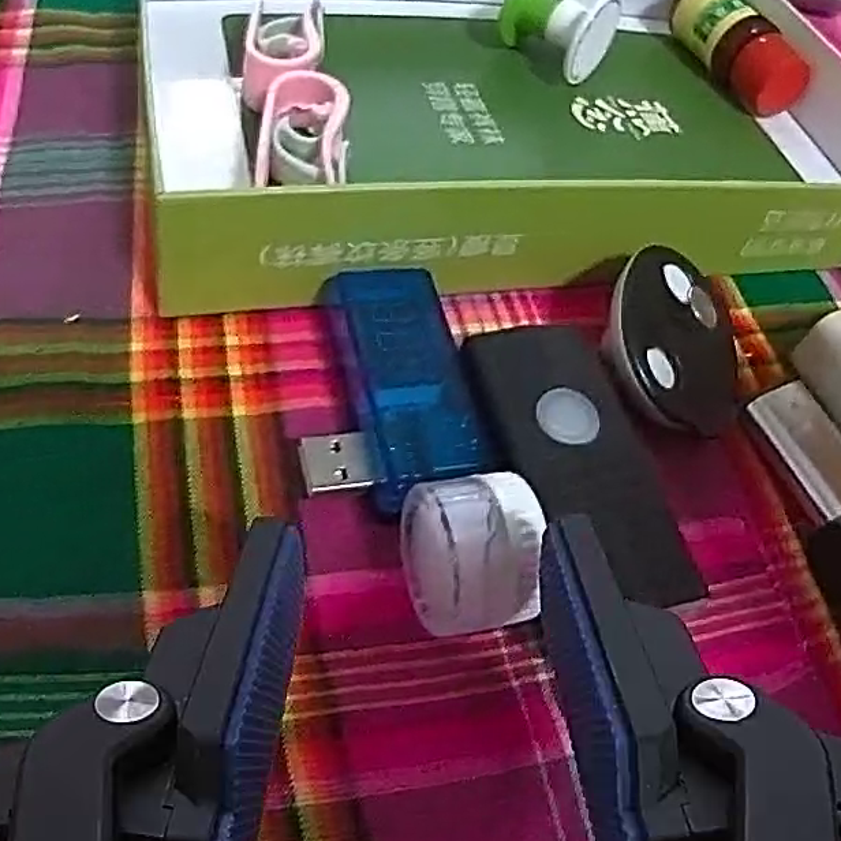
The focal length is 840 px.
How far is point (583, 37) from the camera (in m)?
0.255
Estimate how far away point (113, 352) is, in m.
0.170
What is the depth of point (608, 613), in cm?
9.4
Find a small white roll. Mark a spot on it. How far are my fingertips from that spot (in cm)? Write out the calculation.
Where the fingertips would meet: pixel (412, 543), depth ≈ 13.1 cm
Small white roll: pixel (471, 549), depth ≈ 13.1 cm
Forward = object depth - fingertip depth = 13.1 - 13.1 = 0.0 cm
Right of the fingertips ≈ 1.0 cm
Down from the fingertips ≈ 0.1 cm
Total distance = sqrt(forward^2 + right^2 + down^2) = sqrt(0.0^2 + 1.0^2 + 0.1^2) = 1.0 cm
